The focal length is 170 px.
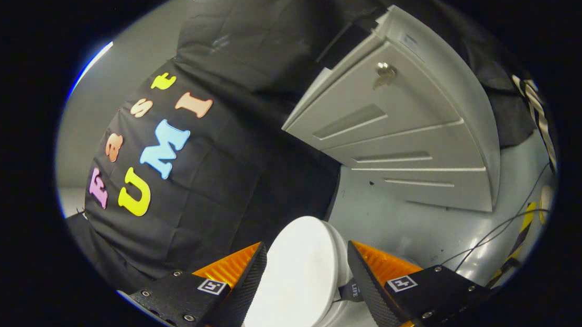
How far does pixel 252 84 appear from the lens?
3.166ft

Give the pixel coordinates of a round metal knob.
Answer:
(385, 71)

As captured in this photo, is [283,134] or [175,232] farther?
[283,134]

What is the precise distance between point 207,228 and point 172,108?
0.987 meters

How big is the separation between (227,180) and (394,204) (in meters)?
0.922

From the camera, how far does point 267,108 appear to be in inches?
44.28

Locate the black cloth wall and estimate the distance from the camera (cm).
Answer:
(219, 187), 96.9 cm

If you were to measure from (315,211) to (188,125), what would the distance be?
111.5 cm

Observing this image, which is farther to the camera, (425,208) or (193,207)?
(193,207)

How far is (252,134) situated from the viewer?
1113mm

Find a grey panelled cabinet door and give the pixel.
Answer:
(409, 150)

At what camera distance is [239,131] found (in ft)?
3.569

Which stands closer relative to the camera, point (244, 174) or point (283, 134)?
point (244, 174)

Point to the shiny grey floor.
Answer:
(419, 228)

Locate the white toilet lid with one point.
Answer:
[296, 281]

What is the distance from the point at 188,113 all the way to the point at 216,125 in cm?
25.2

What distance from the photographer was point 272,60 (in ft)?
2.582

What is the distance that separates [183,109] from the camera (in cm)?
100.0

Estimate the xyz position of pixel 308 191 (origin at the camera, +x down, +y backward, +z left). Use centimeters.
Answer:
(21.8, -116.0, -12.1)

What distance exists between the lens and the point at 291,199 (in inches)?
43.08

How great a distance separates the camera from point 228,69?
0.913m

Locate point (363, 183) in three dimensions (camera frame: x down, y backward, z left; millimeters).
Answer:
(137, -975, -439)
